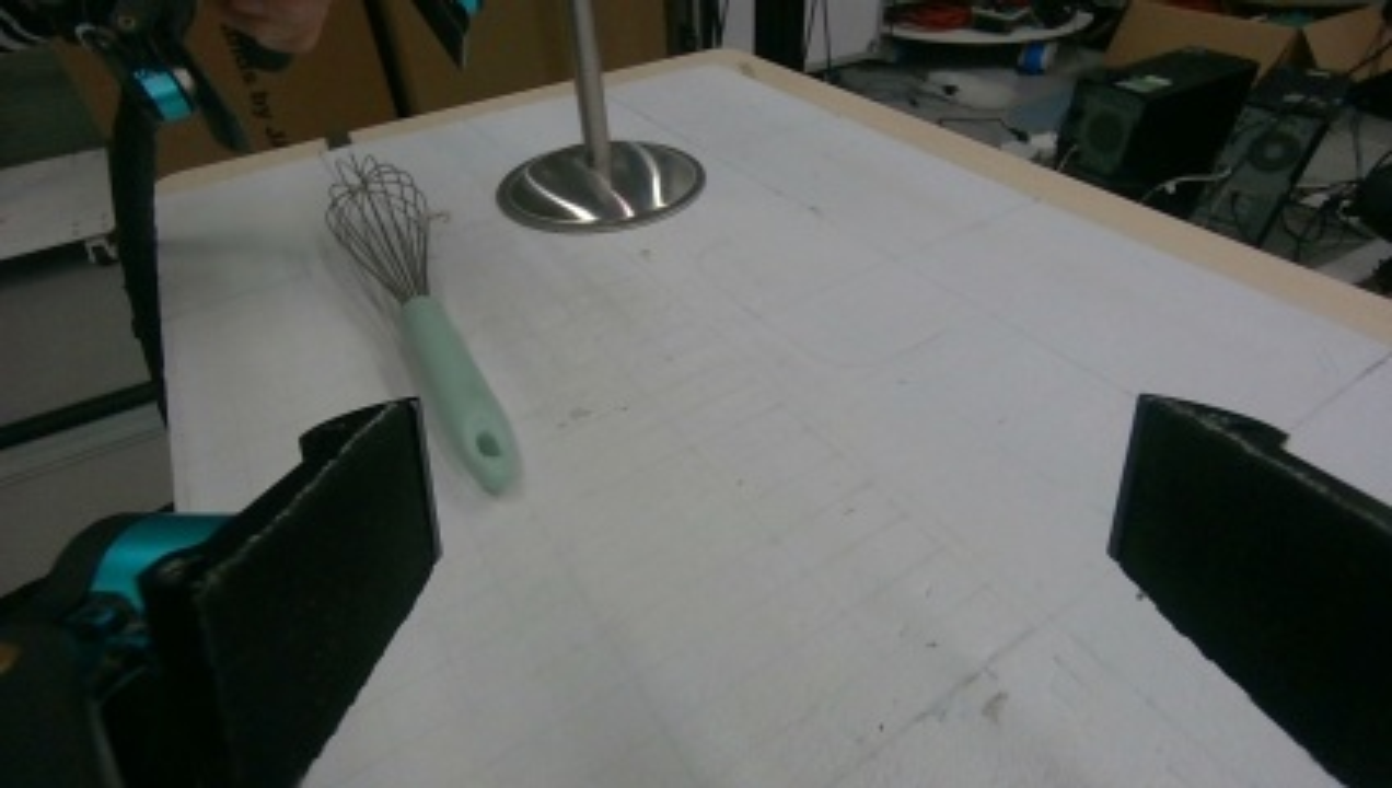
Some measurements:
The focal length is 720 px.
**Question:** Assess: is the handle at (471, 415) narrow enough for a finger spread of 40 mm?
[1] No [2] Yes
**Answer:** 2

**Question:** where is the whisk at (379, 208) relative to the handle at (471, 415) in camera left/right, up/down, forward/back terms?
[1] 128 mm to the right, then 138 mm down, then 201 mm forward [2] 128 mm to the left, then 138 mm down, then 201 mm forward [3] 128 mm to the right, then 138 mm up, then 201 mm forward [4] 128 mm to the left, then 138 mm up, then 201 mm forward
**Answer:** 4

